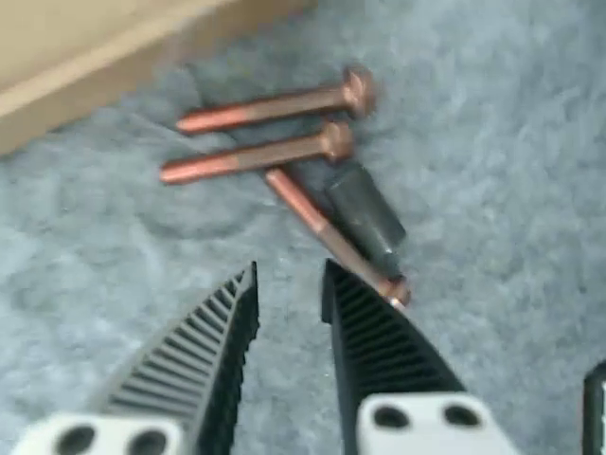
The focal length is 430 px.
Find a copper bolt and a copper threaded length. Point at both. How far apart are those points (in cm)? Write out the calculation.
Copper bolt: pixel (396, 293), depth: about 16.5 cm
Copper threaded length: pixel (333, 142), depth: about 15.6 cm
Difference in the image plane: about 6.1 cm
Depth difference = 16.5 - 15.6 = 0.9 cm
Distance = sqrt(difference in the image plane^2 + depth difference^2) = sqrt(6.1^2 + 0.9^2) = 6.2 cm
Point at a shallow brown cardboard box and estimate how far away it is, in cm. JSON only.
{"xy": [79, 71], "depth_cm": 14.1}
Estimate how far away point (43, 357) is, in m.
0.179
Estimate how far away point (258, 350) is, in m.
0.177
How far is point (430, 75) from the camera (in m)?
0.162
